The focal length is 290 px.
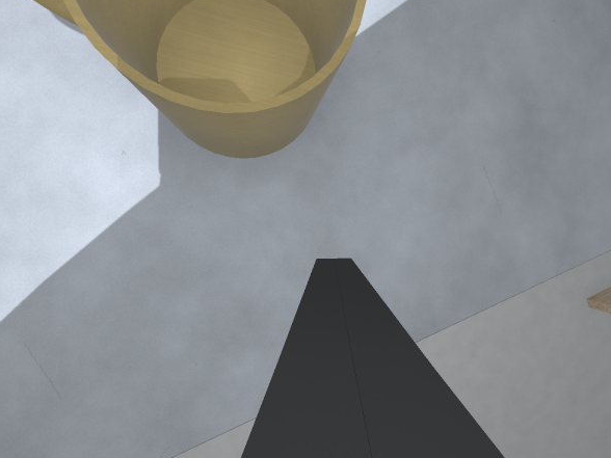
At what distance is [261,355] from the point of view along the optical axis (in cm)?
17.6

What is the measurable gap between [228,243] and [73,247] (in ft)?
0.261

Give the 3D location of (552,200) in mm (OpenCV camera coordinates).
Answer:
(177, -20, 200)

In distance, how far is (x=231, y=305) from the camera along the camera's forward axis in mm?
171

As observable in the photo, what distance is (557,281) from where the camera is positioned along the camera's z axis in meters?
1.107

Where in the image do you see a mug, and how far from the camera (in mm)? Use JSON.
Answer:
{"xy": [218, 47], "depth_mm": 157}

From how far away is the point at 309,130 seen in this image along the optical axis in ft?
0.560

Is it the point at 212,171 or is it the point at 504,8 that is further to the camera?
the point at 504,8

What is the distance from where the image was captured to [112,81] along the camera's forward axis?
0.504ft

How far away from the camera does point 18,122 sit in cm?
14.9

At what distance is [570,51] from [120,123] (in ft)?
0.971

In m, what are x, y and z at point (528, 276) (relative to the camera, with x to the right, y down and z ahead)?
(0.160, 0.034, 0.201)

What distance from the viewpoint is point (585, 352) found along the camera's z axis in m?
1.150

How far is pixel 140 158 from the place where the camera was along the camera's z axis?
6.23 inches

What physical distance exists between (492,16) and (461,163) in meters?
0.098

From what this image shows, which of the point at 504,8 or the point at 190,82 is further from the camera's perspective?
the point at 504,8

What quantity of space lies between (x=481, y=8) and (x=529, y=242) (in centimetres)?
16.1

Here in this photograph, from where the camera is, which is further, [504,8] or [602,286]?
[602,286]
